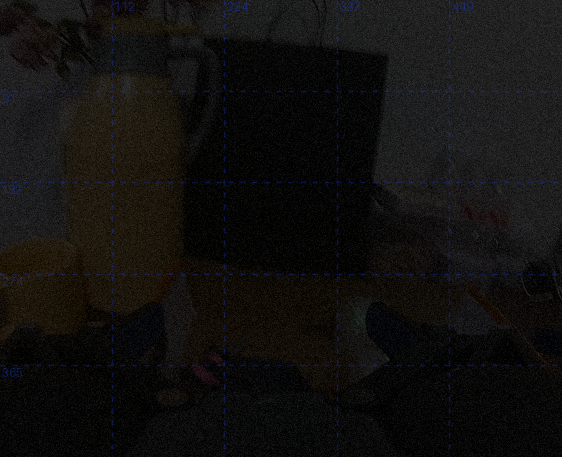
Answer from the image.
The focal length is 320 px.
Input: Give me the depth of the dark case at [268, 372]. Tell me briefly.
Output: Approximately 22.7 centimetres.
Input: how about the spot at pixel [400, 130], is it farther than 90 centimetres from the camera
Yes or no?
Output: No
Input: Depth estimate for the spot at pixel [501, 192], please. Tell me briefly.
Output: It's about 48.7 centimetres away.
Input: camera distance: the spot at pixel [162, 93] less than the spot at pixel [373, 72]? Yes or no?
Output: Yes
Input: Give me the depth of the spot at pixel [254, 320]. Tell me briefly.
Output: The spot at pixel [254, 320] sits about 32.6 centimetres away.
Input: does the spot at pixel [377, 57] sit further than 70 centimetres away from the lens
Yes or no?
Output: No
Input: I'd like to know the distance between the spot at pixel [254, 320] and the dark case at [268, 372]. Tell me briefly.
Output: Straight line: 10.2 centimetres.
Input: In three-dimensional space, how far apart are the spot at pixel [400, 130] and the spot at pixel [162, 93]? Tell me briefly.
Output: It comes to 38.9 centimetres.
